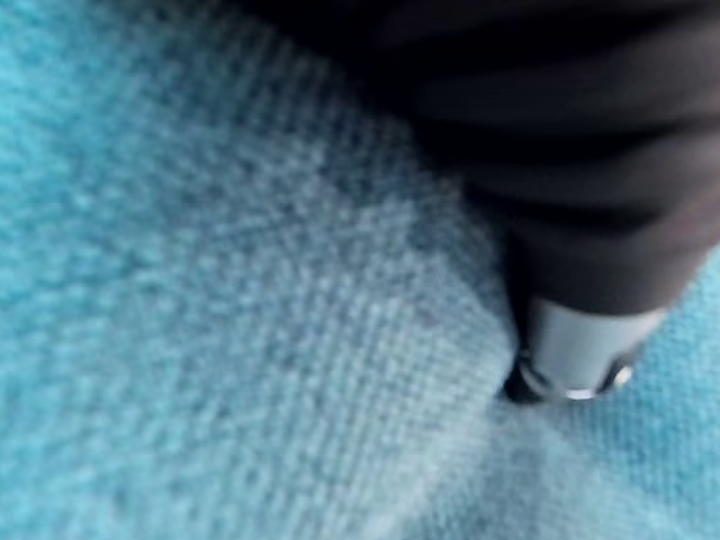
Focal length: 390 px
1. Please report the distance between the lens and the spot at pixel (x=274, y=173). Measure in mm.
It's roughly 61 mm from the lens.
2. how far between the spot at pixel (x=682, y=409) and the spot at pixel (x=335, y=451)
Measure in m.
roughly 0.084 m
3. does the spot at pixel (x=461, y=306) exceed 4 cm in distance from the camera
yep
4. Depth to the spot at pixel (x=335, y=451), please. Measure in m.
Around 0.063 m.
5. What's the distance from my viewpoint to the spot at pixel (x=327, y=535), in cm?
About 6.4 cm.
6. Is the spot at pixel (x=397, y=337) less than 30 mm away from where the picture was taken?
nope
